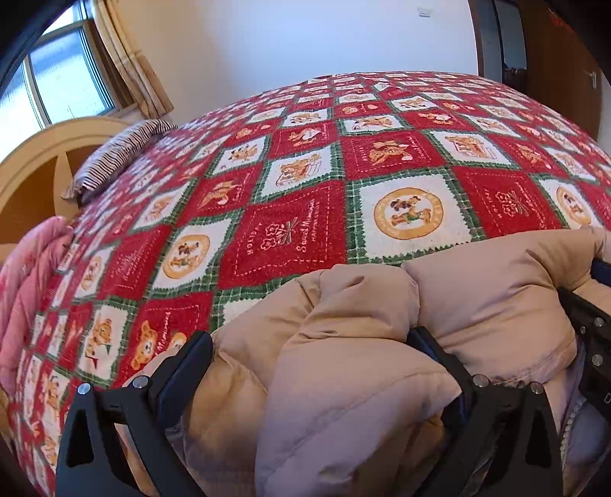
Give me the depth of point (362, 335). Report lengths in centimeters. A rough figure will do.
=> 9 centimeters
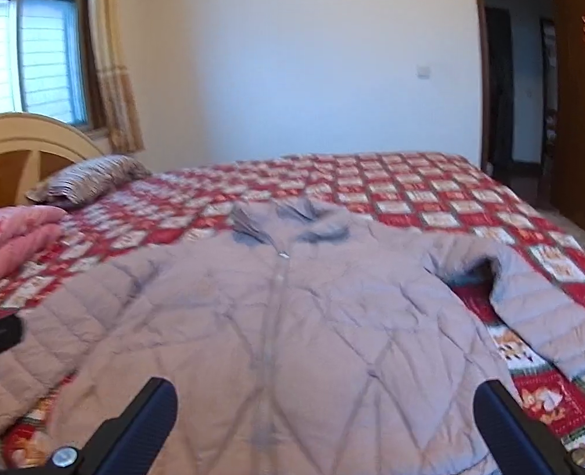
Give me the depth of point (503, 331). Report lengths in centimeters. A rough figure will do.
=> 39 centimeters
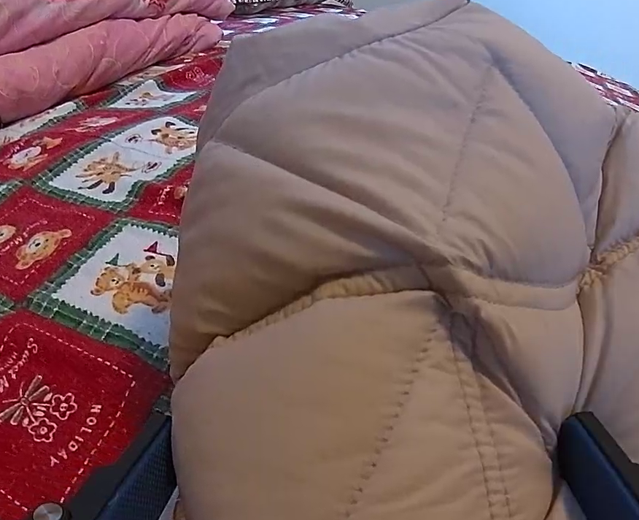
Give me the depth of point (384, 222). Report lengths in centimeters. A rough figure will do.
=> 9 centimeters
